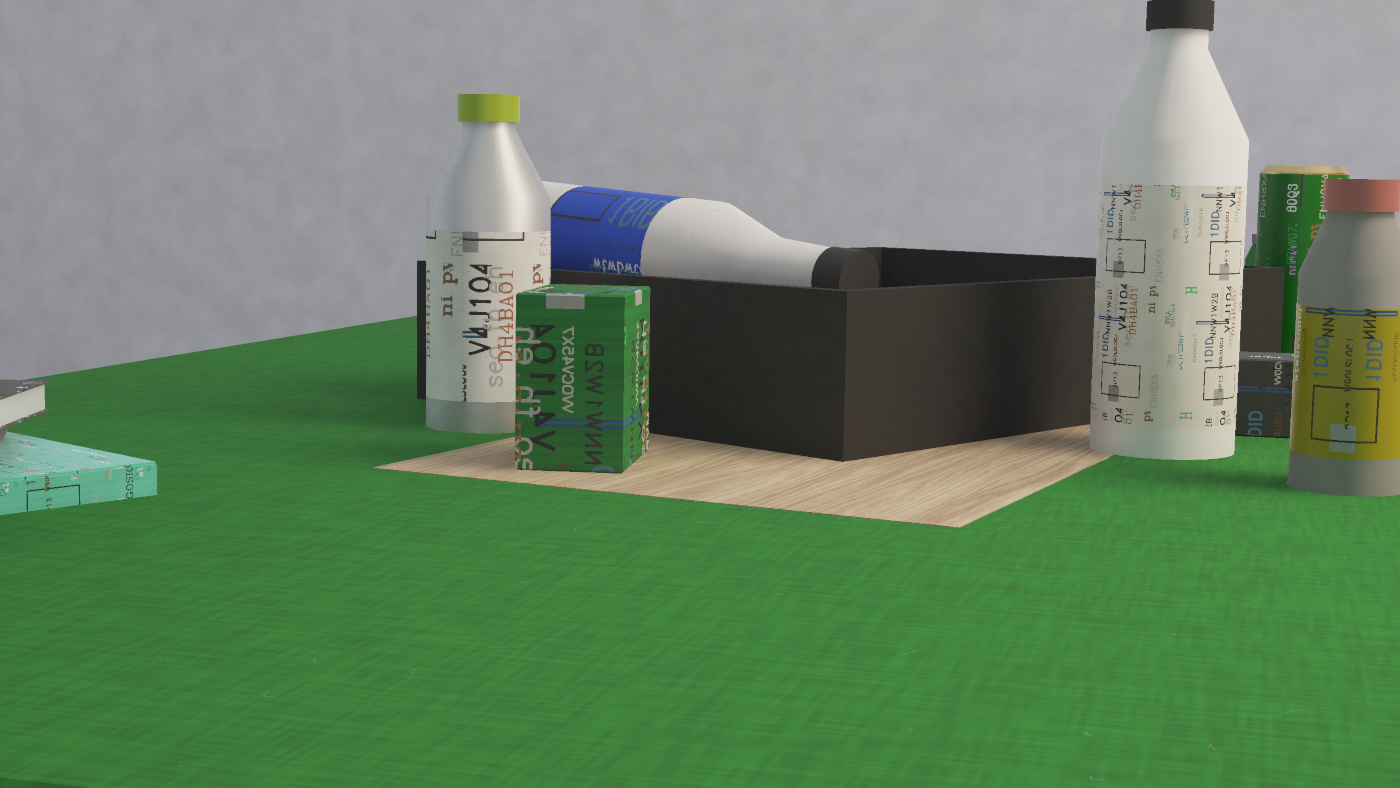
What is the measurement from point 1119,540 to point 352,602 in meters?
0.275

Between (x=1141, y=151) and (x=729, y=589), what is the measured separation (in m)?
0.373

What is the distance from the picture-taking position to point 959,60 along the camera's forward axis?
334.0cm

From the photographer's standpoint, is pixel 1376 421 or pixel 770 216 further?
pixel 770 216

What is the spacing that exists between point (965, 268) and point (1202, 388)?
0.417 metres

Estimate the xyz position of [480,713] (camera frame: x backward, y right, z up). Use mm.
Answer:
(-459, -51, -75)

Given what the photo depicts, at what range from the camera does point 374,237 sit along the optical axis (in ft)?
12.473

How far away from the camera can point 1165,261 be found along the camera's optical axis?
87.3 cm

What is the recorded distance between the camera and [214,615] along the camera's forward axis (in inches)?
21.77

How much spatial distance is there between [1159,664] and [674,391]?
17.32 inches

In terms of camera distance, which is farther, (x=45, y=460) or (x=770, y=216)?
(x=770, y=216)

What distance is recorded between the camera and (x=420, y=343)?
1.059 m

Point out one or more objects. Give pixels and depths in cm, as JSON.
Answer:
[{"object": "bottle", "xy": [1170, 252], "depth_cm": 87.2}]

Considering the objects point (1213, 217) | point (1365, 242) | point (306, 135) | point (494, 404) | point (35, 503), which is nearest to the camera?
point (35, 503)

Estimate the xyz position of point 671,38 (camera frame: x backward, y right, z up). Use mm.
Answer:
(-3531, -51, 642)

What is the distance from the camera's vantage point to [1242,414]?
0.966 meters

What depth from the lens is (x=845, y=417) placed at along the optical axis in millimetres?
858

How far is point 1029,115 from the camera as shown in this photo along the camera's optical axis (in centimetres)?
330.6
